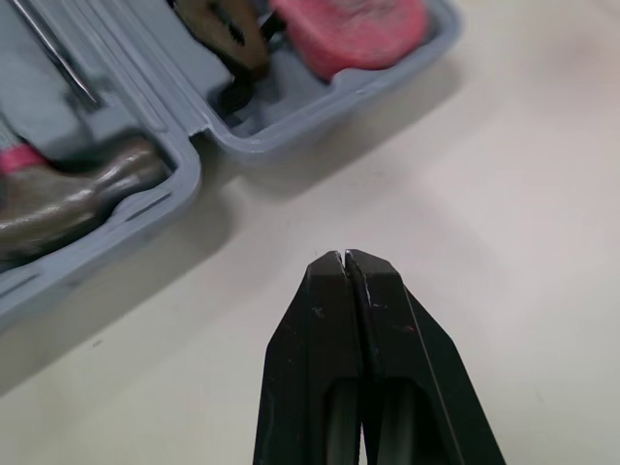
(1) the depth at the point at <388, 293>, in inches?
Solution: Approx. 2.8 in
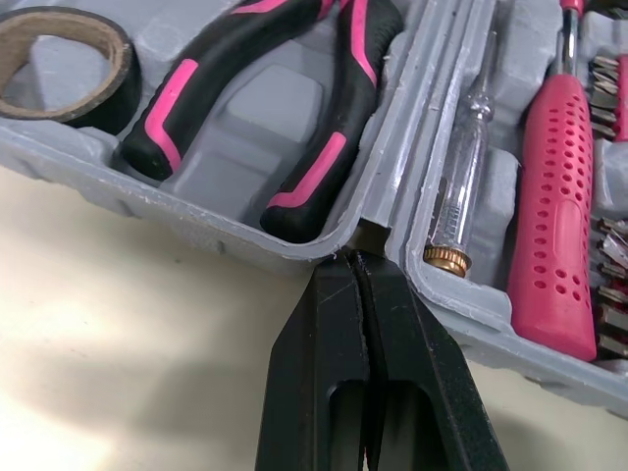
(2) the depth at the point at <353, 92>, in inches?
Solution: Approx. 4.5 in
